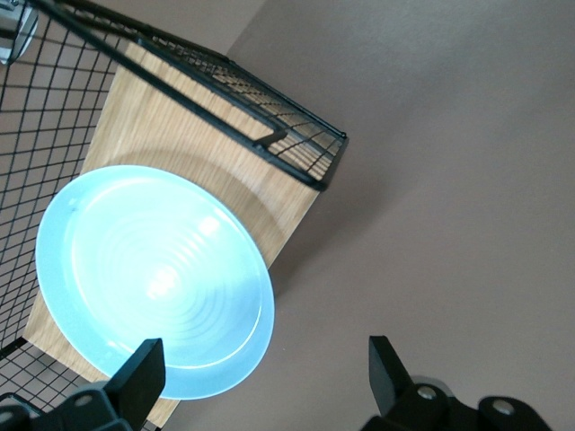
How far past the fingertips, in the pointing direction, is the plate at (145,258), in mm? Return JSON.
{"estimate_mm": 95}

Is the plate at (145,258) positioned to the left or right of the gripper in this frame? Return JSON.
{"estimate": "left"}

